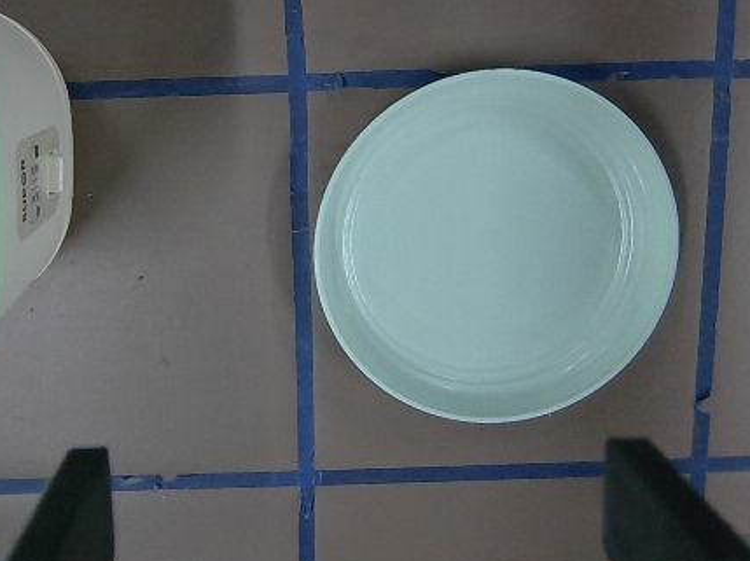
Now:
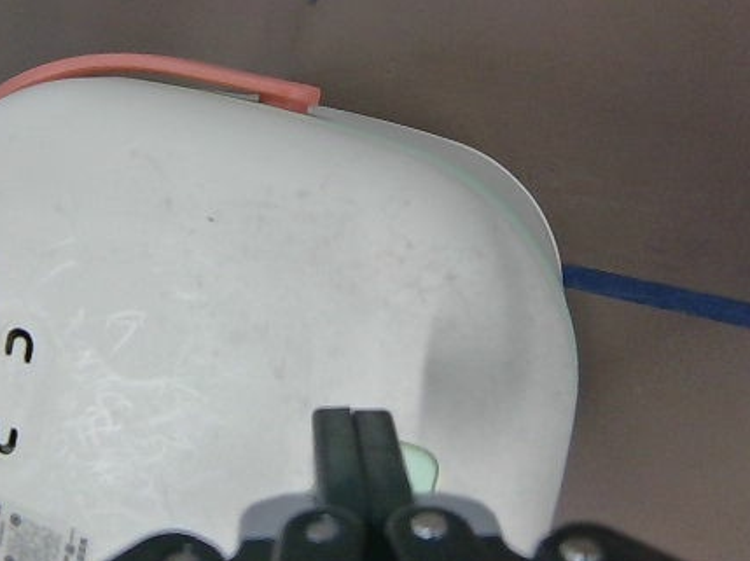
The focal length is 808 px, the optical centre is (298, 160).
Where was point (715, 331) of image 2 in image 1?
[194, 102]
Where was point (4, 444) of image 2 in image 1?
out of view
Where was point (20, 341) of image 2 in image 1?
out of view
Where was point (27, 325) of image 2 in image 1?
out of view
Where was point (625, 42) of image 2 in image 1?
out of view
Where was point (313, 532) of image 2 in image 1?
on the gripper
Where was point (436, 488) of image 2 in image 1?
out of view
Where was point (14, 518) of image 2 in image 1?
out of view
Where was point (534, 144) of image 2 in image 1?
out of view
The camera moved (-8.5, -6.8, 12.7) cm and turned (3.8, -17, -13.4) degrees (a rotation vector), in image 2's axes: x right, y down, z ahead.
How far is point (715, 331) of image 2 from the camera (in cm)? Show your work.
Same point in image 1: (194, 102)
Lens distortion: small
With the camera's turn undone = (194, 102) rotated by (-3.8, 17, 13.4) degrees = (444, 161)
Parallax in x = 444 − 715 = -271 px
Pixels from centre = 444 − 298 = 146 px
Depth = (focal length × move right − pixels from centre × move ahead) ÷ parallax = (808 × (-8.5) − 146 × 12.7) ÷ (-271) = (-6868 − 1854.2) ÷ (-271) = -8722.2 ÷ (-271) = 32.2 cm
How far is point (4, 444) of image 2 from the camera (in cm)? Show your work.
Same point in image 1: out of view, so can't triangulate
Depth ≈ 20.6 cm
